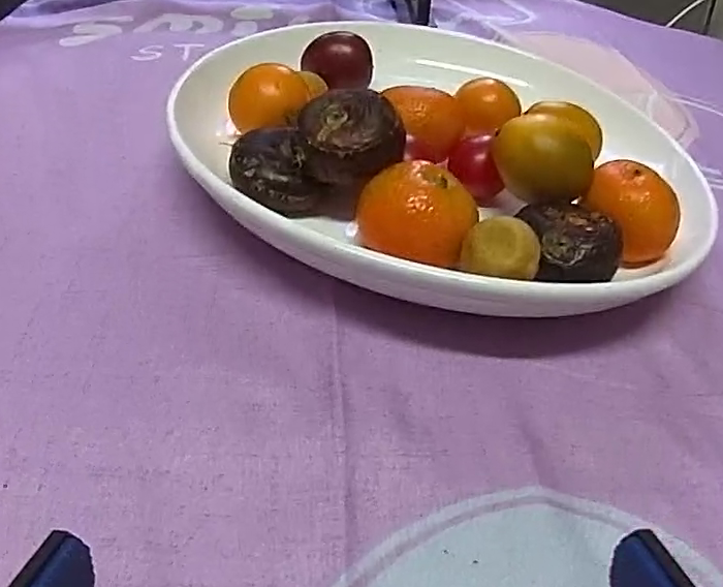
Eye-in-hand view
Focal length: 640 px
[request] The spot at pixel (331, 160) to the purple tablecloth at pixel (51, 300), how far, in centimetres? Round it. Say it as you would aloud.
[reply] eleven centimetres
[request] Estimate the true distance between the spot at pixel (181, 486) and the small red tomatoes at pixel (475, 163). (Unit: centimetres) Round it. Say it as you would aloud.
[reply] eighteen centimetres
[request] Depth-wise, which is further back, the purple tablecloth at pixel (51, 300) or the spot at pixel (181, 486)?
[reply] the purple tablecloth at pixel (51, 300)
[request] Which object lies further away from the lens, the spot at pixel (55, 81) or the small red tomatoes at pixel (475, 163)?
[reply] the spot at pixel (55, 81)
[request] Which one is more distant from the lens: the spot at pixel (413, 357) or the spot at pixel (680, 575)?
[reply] the spot at pixel (413, 357)
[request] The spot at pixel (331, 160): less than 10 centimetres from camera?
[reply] no
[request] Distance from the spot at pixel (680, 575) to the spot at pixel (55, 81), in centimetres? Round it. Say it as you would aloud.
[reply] thirty-eight centimetres
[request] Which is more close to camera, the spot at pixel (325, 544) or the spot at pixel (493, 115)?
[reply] the spot at pixel (325, 544)
